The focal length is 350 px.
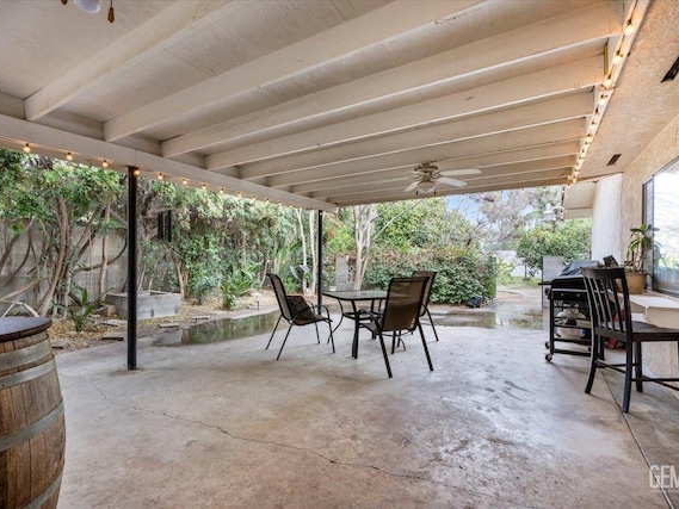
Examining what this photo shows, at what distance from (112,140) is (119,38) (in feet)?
5.15

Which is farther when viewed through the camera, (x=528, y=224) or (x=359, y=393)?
(x=528, y=224)

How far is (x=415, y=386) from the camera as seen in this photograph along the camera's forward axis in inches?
124

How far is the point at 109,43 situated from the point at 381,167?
3009mm

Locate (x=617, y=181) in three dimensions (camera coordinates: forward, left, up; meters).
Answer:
(5.05, -3.86, 1.01)

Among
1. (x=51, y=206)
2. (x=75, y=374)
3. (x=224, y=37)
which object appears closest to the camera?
(x=224, y=37)

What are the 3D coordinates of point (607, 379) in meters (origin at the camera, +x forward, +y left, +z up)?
(3.40, -2.51, -1.18)

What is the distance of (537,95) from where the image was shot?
2435mm

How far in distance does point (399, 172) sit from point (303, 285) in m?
5.84

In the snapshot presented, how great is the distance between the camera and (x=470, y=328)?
226 inches

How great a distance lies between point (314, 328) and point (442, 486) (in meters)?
3.96

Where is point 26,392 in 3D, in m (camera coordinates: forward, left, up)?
(1.16, 1.07, -0.47)

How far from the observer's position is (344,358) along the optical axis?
400cm

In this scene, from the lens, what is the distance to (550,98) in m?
2.84

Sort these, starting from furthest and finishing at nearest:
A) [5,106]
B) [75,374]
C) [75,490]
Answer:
[75,374], [5,106], [75,490]

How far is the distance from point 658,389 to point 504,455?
208cm

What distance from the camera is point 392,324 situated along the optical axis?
3.58 meters

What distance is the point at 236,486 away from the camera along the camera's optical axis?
1.75m

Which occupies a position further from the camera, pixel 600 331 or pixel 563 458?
pixel 600 331

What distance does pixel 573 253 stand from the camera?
12139mm

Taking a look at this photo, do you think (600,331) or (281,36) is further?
(600,331)

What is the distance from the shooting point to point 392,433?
2.31 metres

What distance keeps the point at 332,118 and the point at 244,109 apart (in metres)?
0.79
